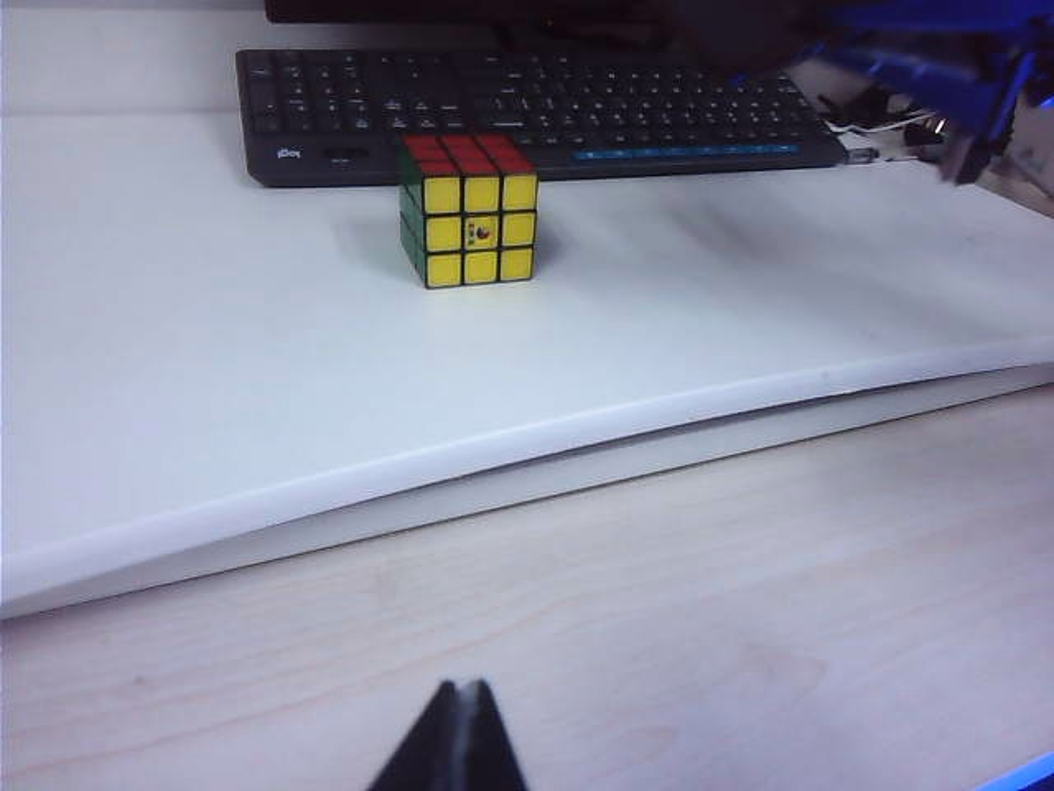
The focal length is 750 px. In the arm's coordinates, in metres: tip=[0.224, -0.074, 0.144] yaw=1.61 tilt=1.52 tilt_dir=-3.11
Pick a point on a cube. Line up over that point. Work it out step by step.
Cube: at (466, 185)
Where the gripper would land: below the image
Offset right in the image ≈ -0.027 m
Offset up in the image ≈ 0.288 m
Image right, in the arm's axes = (cos(yaw), sin(yaw)) = (cos(1.61), sin(1.61)) = (-0.039, 0.999)
Image up, in the arm's axes = (-sin(yaw), cos(yaw)) = (-0.999, -0.039)
Move = offset right × image right + offset up × image up = -0.027 × (-0.039, 0.999) + 0.288 × (-0.999, -0.039) = (-0.287, -0.038) m
Goal = tip + move = (0.224, -0.074) + (-0.287, -0.038) = (-0.063, -0.112) m
Length of the move = √((-0.287)² + (-0.038)²) = 0.290 m
Lined up already (within 0.02 m)? 0.290 ≥ 0.02, so no
